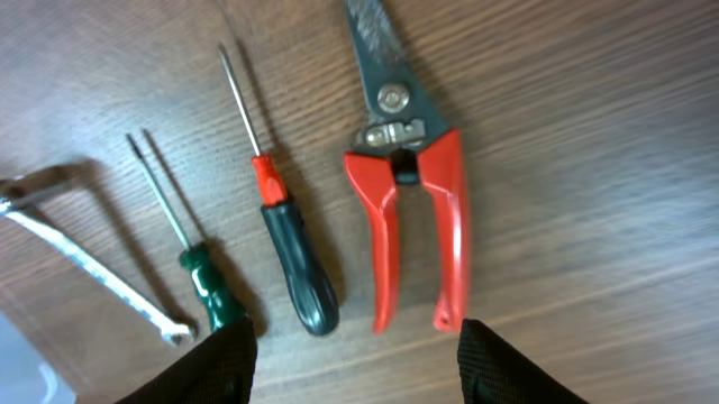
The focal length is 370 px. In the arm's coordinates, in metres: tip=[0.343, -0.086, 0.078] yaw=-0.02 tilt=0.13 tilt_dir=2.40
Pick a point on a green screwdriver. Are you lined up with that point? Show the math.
Green screwdriver: pixel (226, 310)
Spot straight below the gripper: (372, 224)
Offset right in the image ~ -0.080 m
Offset up in the image ~ -0.059 m
Image right, in the arm's axes = (cos(yaw), sin(yaw)) = (cos(-0.02), sin(-0.02)) = (1.000, -0.020)
Image up, in the arm's axes = (-sin(yaw), cos(yaw)) = (0.020, 1.000)
Move = offset right * image right + offset up * image up = -0.080 * (1.000, -0.020) + (-0.059) * (0.020, 1.000) = (-0.081, -0.057) m
Target = tip + move = (0.343, -0.086) + (-0.081, -0.057) = (0.262, -0.143) m
Distance to move = sqrt((-0.081)**2 + (-0.057)**2) = 0.099 m
Lined up (within 0.02 m)? 0.099 >= 0.02, so no
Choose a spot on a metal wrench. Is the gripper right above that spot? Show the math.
Metal wrench: pixel (20, 212)
Spot straight below the gripper: (372, 224)
Offset right in the image ~ -0.171 m
Offset up in the image ~ 0.000 m
Image right, in the arm's axes = (cos(yaw), sin(yaw)) = (cos(-0.02), sin(-0.02)) = (1.000, -0.020)
Image up, in the arm's axes = (-sin(yaw), cos(yaw)) = (0.020, 1.000)
Move = offset right * image right + offset up * image up = -0.171 * (1.000, -0.020) + 0.000 * (0.020, 1.000) = (-0.171, 0.003) m
Target = tip + move = (0.343, -0.086) + (-0.171, 0.003) = (0.172, -0.083) m
Distance to move = sqrt((-0.171)**2 + 0.003**2) = 0.171 m
Lined up (within 0.02 m)? 0.171 >= 0.02, so no
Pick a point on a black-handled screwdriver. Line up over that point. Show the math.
Black-handled screwdriver: pixel (310, 290)
Spot straight below the gripper: (372, 224)
Offset right in the image ~ -0.030 m
Offset up in the image ~ -0.037 m
Image right, in the arm's axes = (cos(yaw), sin(yaw)) = (cos(-0.02), sin(-0.02)) = (1.000, -0.020)
Image up, in the arm's axes = (-sin(yaw), cos(yaw)) = (0.020, 1.000)
Move = offset right * image right + offset up * image up = -0.030 * (1.000, -0.020) + (-0.037) * (0.020, 1.000) = (-0.031, -0.036) m
Target = tip + move = (0.343, -0.086) + (-0.031, -0.036) = (0.312, -0.122) m
Distance to move = sqrt((-0.031)**2 + (-0.036)**2) = 0.048 m
Lined up before the move (within 0.02 m)? 0.048 >= 0.02, so no
